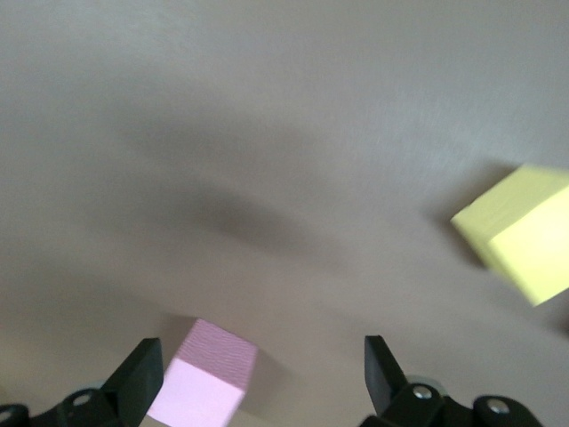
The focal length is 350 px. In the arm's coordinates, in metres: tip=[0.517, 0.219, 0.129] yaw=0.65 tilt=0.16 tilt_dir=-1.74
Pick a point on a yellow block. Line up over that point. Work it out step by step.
Yellow block: pixel (514, 226)
Going straight down, the gripper lands at: (290, 250)
Gap right in the image ≈ 0.147 m
Gap up in the image ≈ 0.039 m
Image right, in the arm's axes = (cos(yaw), sin(yaw)) = (cos(0.65), sin(0.65)) = (0.796, 0.605)
Image up, in the arm's axes = (-sin(yaw), cos(yaw)) = (-0.605, 0.796)
Move = gap right * image right + gap up * image up = 0.147 * (0.796, 0.605) + 0.039 * (-0.605, 0.796) = (0.093, 0.120) m
New position = tip + move = (0.517, 0.219) + (0.093, 0.120) = (0.610, 0.339) m
Length of the move = sqrt(0.093^2 + 0.120^2) = 0.152 m
Lined up before moving (within 0.02 m)? 0.152 >= 0.02, so no
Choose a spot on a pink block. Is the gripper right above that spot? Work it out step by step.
Pink block: pixel (210, 369)
Going straight down, the gripper lands at: (290, 250)
Gap right in the image ≈ -0.057 m
Gap up in the image ≈ -0.080 m
Image right, in the arm's axes = (cos(yaw), sin(yaw)) = (cos(0.65), sin(0.65)) = (0.796, 0.605)
Image up, in the arm's axes = (-sin(yaw), cos(yaw)) = (-0.605, 0.796)
Move = gap right * image right + gap up * image up = -0.057 * (0.796, 0.605) + (-0.080) * (-0.605, 0.796) = (0.003, -0.098) m
New position = tip + move = (0.517, 0.219) + (0.003, -0.098) = (0.520, 0.121) m
Length of the move = sqrt(0.003^2 + (-0.098)^2) = 0.098 m
Lined up (within 0.02 m)? 0.098 >= 0.02, so no
